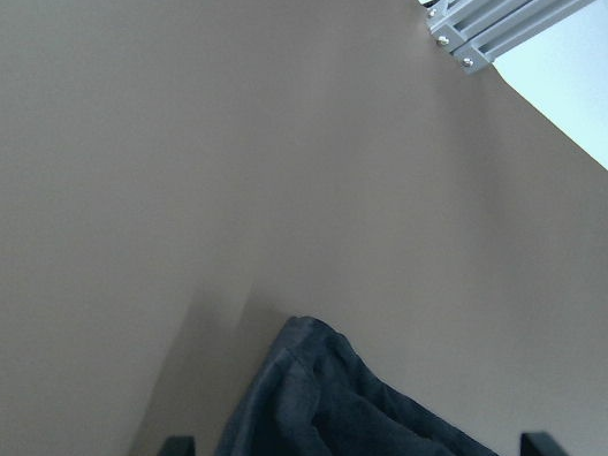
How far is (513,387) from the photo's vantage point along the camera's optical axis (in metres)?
0.429

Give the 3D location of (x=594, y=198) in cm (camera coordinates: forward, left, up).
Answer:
(61.7, -33.7, 3.4)

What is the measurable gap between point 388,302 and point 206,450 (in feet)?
0.552

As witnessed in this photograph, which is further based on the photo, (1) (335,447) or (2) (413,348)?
(2) (413,348)

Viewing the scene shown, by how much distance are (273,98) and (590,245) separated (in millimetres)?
401

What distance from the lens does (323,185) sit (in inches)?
15.12

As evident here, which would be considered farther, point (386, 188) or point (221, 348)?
point (386, 188)

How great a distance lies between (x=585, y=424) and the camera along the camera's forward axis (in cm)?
46.8

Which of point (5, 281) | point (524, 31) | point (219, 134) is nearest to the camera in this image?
point (5, 281)

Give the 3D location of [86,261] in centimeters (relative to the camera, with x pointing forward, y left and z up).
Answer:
(27.5, 11.0, -1.7)

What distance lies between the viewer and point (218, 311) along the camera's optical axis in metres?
0.307

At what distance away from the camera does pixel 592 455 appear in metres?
0.459

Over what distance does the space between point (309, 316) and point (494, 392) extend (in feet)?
0.588

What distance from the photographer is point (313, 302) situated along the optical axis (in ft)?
1.139

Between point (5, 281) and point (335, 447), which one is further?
point (335, 447)

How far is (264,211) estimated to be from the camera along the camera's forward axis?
0.349 meters

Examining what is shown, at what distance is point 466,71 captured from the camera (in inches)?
20.84

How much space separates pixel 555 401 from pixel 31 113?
0.450m

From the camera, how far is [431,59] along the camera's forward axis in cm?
50.1

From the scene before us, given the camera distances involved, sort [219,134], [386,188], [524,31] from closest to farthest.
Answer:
[219,134] → [386,188] → [524,31]

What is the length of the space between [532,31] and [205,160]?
0.328 meters

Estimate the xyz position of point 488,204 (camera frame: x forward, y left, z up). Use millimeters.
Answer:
(494, -171, 22)

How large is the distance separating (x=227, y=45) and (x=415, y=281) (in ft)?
0.713
